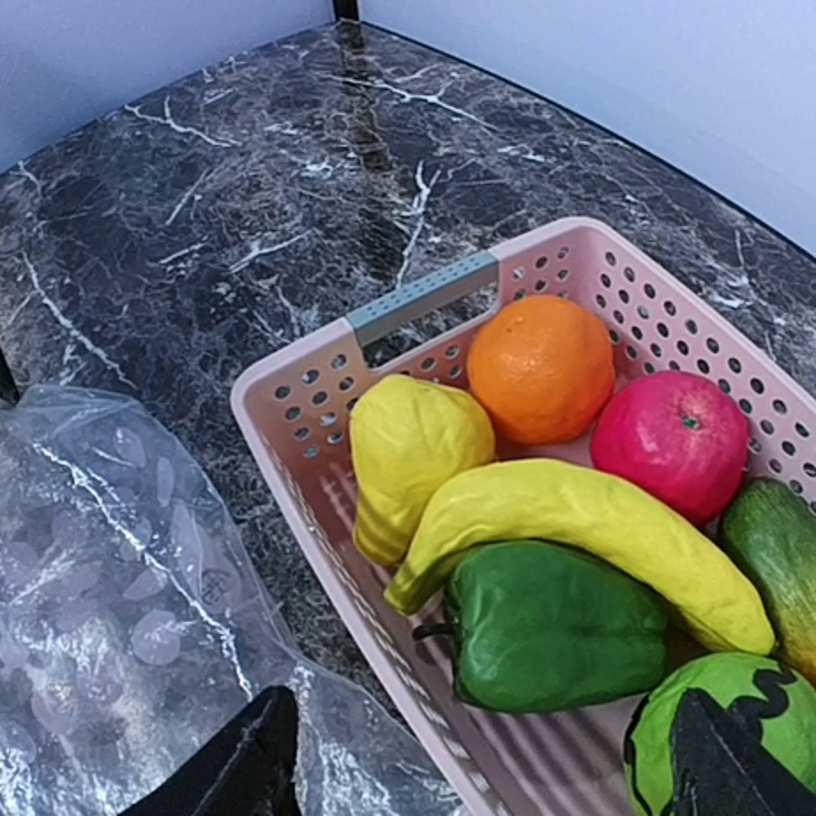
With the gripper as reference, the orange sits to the right.
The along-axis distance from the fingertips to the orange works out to 19.7 cm.
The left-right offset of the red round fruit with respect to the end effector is 7.9 cm right.
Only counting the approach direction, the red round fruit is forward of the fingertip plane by 16.1 cm.
